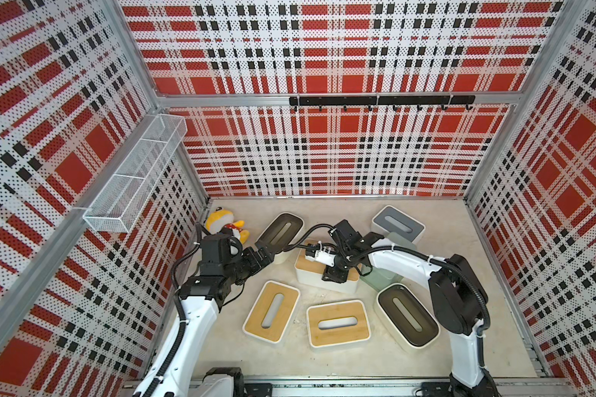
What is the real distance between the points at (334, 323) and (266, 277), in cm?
29.5
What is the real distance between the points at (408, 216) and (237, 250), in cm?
67.9
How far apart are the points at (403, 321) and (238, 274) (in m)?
0.494
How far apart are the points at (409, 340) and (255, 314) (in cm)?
45.7
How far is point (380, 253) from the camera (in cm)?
63.9
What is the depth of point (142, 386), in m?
0.407
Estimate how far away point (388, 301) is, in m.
0.860
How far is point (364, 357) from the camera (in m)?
0.822
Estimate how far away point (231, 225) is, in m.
1.072
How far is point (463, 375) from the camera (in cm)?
62.9
